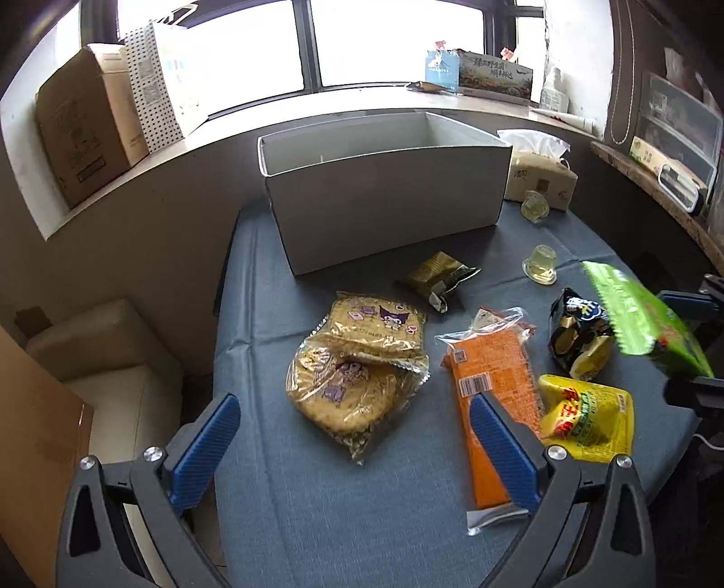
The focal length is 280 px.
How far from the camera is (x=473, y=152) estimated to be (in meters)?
0.25

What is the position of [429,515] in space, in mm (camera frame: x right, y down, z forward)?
(49, 136, 146)

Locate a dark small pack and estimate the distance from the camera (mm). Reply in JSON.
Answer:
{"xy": [437, 278], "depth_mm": 246}

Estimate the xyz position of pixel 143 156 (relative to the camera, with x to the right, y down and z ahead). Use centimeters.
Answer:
(-54.5, -40.0, 46.7)

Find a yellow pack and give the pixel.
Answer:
(588, 416)

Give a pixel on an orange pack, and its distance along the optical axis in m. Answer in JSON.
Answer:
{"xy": [502, 375], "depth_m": 0.175}

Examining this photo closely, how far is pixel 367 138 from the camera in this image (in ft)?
1.27

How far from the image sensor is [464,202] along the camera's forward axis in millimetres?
300

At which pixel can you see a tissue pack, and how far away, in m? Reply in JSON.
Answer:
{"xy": [539, 177], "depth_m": 0.340}

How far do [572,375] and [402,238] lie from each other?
0.765ft

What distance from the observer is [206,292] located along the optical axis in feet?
1.87

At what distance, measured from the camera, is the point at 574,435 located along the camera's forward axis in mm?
145

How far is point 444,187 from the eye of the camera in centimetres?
27.7

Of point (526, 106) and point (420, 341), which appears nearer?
point (420, 341)

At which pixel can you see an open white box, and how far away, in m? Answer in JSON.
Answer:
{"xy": [385, 190], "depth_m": 0.259}

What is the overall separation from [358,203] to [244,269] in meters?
0.16

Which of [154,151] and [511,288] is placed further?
[154,151]

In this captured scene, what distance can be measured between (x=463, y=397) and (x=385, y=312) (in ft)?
0.30

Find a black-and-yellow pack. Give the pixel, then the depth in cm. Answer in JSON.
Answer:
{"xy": [575, 339], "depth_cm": 18.2}

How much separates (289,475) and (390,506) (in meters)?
0.07

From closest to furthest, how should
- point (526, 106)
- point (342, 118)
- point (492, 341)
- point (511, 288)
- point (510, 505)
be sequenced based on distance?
point (510, 505)
point (492, 341)
point (511, 288)
point (342, 118)
point (526, 106)

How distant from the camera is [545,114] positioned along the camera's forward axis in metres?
0.51

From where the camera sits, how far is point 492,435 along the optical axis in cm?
8.7
